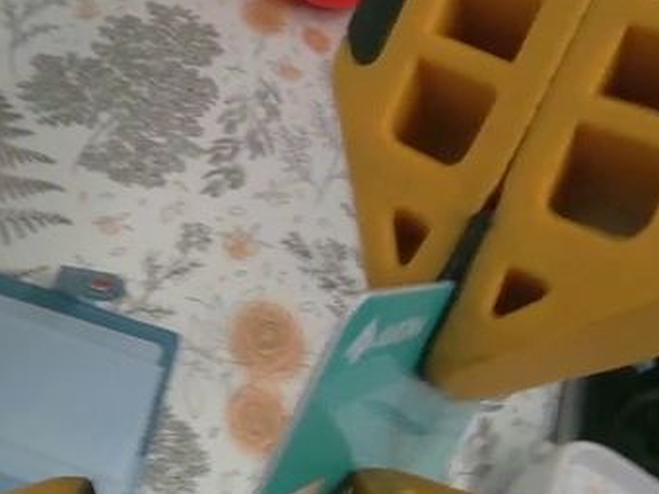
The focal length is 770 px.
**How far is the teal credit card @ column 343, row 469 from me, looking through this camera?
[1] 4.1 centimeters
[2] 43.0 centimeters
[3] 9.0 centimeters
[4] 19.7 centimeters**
3

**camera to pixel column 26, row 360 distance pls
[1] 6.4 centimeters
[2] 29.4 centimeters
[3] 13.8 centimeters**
2

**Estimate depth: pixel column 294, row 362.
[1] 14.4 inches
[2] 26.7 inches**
1

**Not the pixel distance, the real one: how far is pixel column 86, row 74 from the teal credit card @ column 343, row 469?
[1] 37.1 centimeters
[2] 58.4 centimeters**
1

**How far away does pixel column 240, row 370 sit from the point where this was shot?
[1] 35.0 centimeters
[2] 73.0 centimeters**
1

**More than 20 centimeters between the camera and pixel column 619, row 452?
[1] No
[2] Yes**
2

